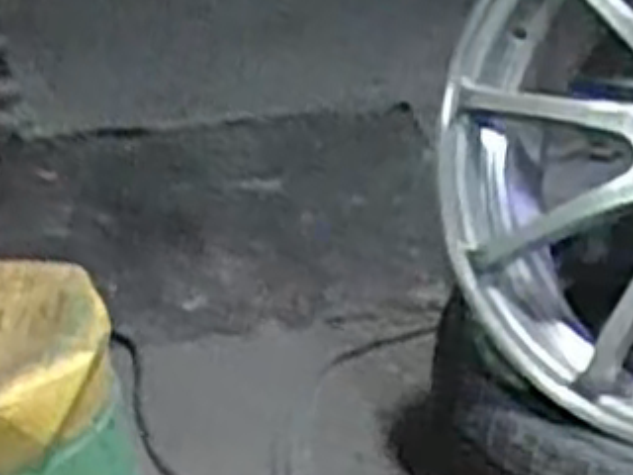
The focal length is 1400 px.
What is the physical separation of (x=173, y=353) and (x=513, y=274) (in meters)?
0.45

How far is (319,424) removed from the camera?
4.428 ft

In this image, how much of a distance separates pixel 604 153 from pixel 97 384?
464 mm

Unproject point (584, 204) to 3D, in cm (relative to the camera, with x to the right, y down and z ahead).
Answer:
(22.1, -2.6, 117.1)

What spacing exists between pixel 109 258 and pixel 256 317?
0.779 ft

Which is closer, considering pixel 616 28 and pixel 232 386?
pixel 616 28

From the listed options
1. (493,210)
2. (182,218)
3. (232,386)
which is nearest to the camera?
(493,210)

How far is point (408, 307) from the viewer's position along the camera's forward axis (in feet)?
5.24

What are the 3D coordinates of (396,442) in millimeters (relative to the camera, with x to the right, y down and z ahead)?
(73, 187, 1275)

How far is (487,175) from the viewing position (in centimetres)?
109.0

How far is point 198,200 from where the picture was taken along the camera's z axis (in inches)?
73.34

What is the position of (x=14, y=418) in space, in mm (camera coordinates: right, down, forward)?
(-240, 144, 1097)

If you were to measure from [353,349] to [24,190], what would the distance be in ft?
1.80

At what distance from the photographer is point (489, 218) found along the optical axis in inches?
43.88

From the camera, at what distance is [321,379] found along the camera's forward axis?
1.49 m

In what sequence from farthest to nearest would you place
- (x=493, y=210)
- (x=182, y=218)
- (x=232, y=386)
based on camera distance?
(x=182, y=218)
(x=232, y=386)
(x=493, y=210)

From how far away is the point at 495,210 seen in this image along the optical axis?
110.7cm

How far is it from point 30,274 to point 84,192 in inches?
23.76

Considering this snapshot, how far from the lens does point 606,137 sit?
3.788ft

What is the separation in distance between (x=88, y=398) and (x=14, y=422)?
7.1cm

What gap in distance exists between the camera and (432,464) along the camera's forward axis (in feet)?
4.07

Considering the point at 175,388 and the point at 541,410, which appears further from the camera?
the point at 175,388

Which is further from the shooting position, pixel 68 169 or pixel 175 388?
pixel 68 169
